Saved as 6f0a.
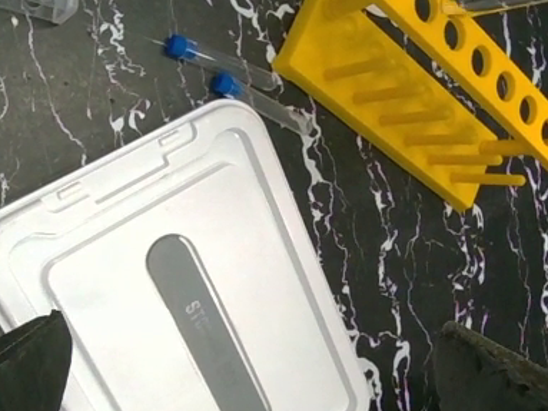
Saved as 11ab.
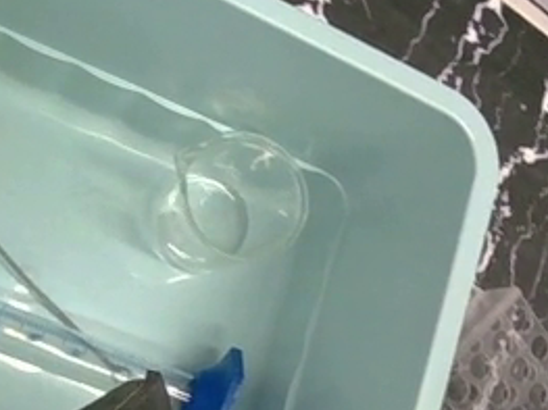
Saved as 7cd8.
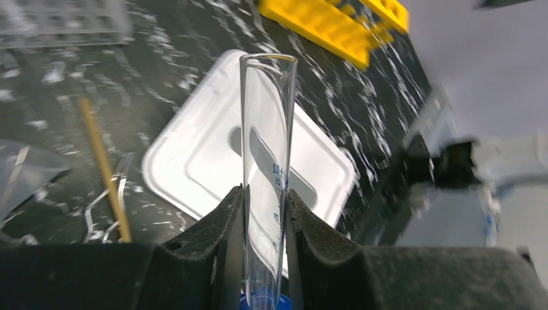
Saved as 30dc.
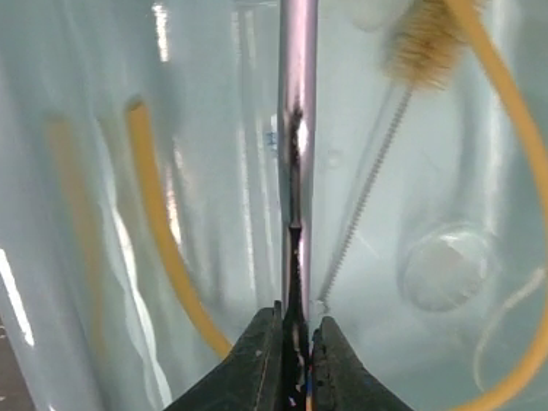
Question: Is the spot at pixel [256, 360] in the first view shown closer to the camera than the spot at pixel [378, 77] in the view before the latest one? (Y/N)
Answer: Y

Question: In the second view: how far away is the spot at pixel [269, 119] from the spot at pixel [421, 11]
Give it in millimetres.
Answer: 169 mm

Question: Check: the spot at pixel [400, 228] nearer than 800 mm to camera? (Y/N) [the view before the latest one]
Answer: Y

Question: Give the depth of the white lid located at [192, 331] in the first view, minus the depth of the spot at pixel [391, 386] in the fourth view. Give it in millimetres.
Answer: 115 mm

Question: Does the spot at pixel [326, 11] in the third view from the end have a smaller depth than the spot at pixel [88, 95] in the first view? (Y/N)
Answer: N

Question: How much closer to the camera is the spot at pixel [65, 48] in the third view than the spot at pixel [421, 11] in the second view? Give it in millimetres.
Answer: 269 mm

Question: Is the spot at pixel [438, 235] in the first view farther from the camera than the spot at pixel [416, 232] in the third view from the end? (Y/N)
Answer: Y

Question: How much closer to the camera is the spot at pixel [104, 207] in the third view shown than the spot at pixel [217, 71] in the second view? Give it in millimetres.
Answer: 106 mm

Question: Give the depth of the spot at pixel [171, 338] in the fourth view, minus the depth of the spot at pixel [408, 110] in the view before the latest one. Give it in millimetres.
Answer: -356 mm

